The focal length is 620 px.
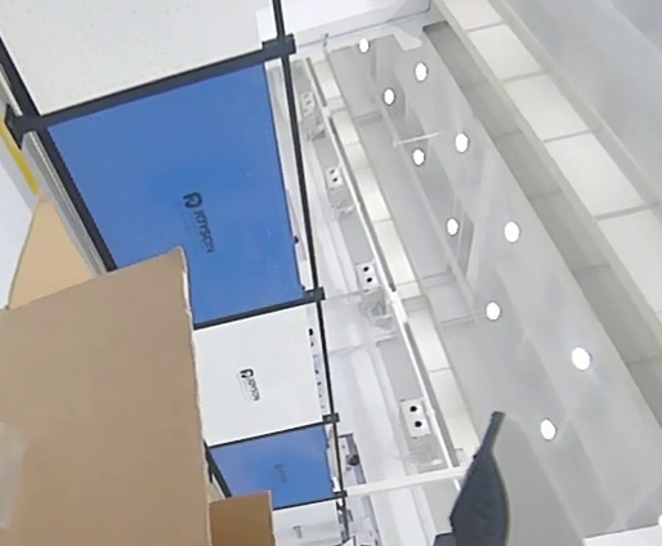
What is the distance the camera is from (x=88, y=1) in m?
2.218

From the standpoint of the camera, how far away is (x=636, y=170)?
20.090ft

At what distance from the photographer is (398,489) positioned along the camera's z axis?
6423 millimetres

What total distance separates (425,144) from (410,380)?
3109mm

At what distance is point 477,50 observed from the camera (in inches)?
280.71

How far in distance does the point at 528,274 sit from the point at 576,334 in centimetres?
87.3

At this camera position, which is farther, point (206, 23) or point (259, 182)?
point (259, 182)

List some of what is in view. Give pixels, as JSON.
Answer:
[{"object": "box", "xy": [68, 510]}]

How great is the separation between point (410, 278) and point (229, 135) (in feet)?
17.792

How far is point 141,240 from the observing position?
2.993 m

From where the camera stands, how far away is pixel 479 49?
7087 mm

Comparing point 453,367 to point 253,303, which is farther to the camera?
point 453,367

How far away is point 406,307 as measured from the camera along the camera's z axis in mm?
7825

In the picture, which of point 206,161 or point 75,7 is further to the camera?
point 206,161

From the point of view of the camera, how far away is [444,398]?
7297 mm

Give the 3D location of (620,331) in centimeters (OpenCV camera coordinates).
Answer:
(245.5, 54.3, 591.3)

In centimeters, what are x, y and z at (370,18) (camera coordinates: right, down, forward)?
(36.5, -267.9, 736.8)

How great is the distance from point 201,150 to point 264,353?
4.701 ft
